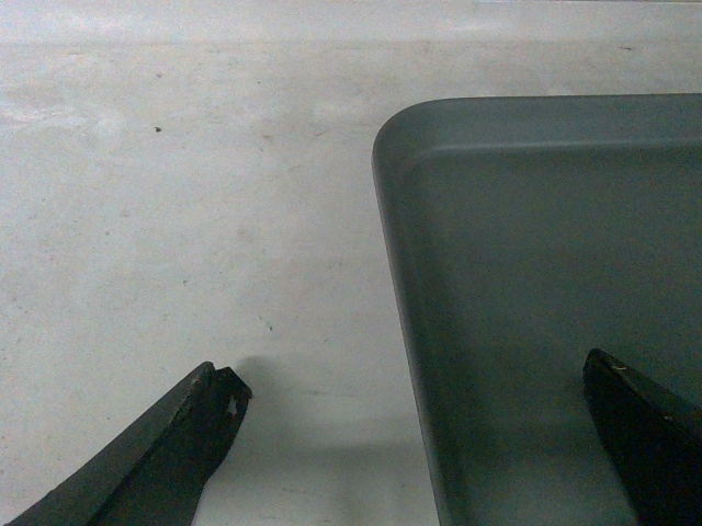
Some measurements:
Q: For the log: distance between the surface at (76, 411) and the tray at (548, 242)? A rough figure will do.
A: 5 inches
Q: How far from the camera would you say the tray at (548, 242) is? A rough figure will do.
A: 5 inches
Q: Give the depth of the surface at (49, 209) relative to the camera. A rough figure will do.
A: 5 inches
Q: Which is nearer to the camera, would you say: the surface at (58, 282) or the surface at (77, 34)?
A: the surface at (58, 282)
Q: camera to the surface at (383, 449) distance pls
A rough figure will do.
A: 4 inches
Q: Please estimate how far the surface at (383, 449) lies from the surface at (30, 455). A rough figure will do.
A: 3 inches
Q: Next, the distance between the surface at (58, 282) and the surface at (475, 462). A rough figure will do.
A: 5 inches
